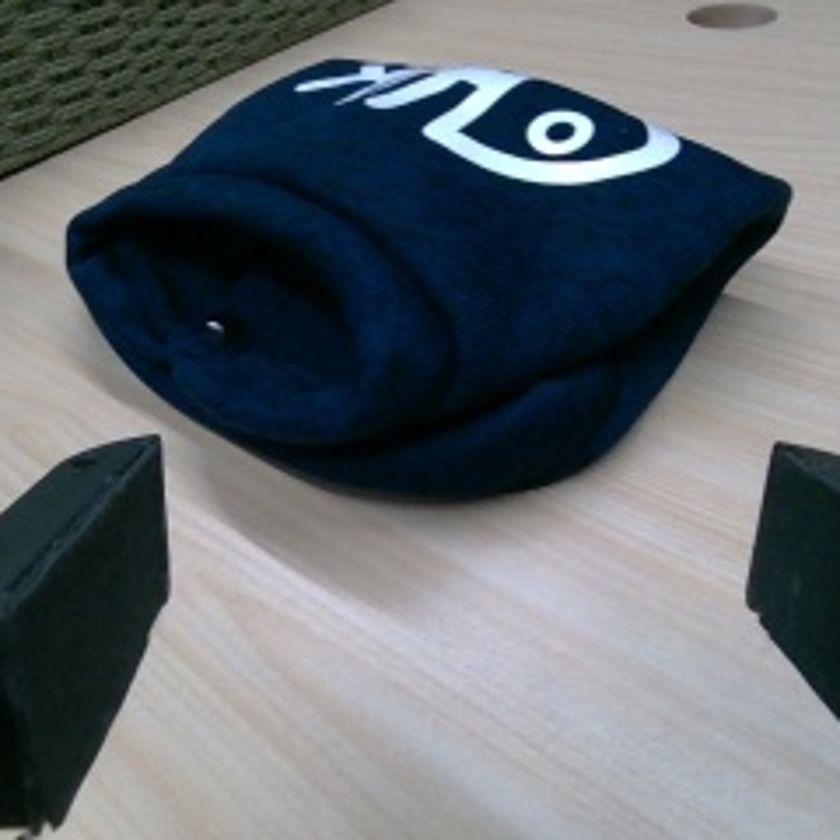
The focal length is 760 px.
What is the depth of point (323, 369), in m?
0.20
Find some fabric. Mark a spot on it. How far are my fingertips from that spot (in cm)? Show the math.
Where the fingertips would meet: pixel (444, 464), depth ≈ 11.2 cm
Fabric: pixel (407, 274), depth ≈ 18.9 cm
Ahead = object depth − fingertip depth = 18.9 − 11.2 = 7.7 cm
Right of the fingertips ≈ -0.3 cm
Down from the fingertips ≈ -4.2 cm
Straight-line distance = √(ahead² + right² + down²) = √(7.7² + (-0.3)² + (-4.2)²) = 8.8 cm
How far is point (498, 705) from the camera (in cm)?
15.6
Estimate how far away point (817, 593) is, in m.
0.08
